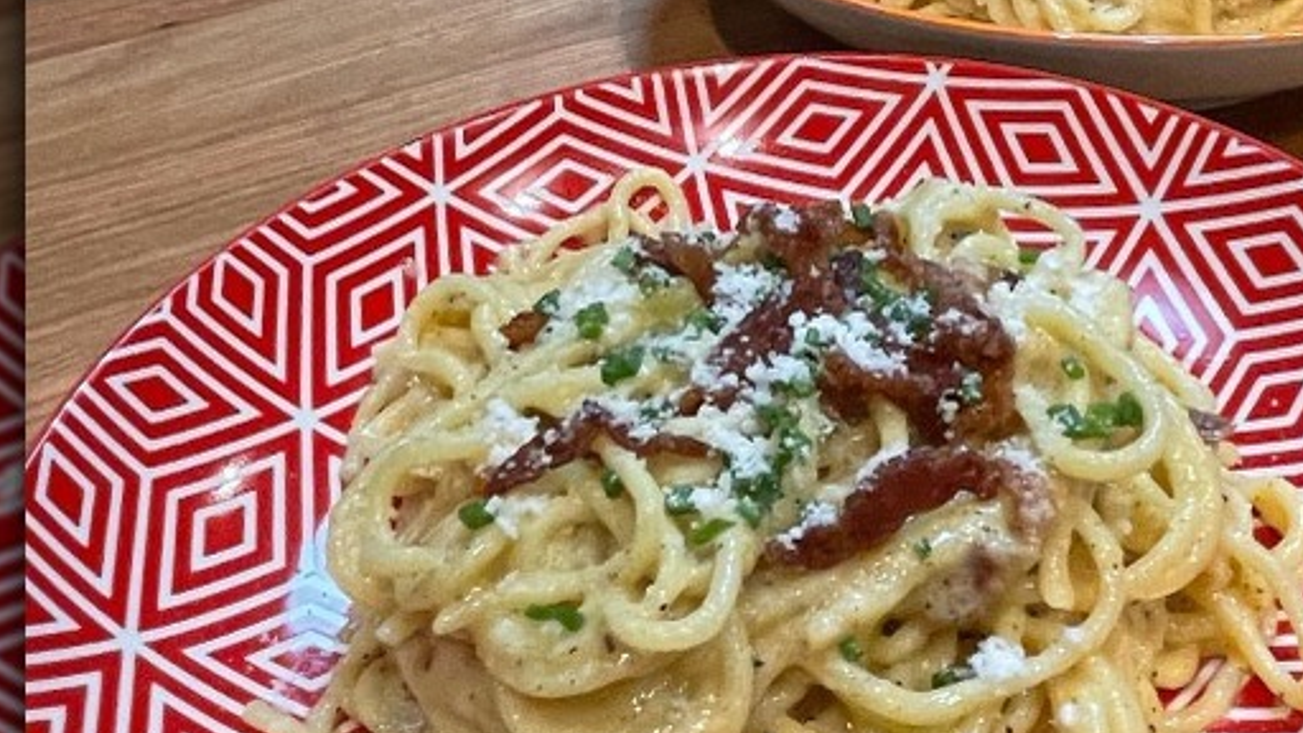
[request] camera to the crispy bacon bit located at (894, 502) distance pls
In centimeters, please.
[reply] 34.8
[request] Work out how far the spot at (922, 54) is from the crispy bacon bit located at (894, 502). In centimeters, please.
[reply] 14.1
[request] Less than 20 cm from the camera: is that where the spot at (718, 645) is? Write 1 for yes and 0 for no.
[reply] 0
